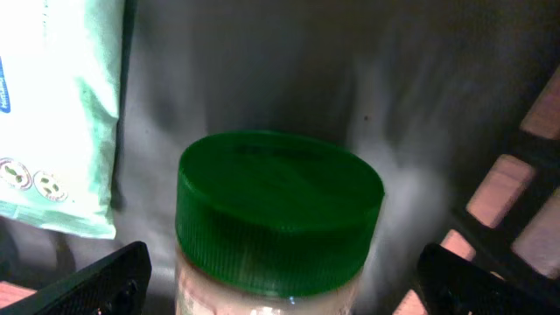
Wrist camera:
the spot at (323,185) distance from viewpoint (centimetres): 8.7
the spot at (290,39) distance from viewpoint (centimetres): 11.1
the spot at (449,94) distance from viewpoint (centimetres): 11.3
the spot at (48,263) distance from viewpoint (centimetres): 15.6
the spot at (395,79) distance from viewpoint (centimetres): 11.4
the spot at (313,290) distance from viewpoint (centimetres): 7.4
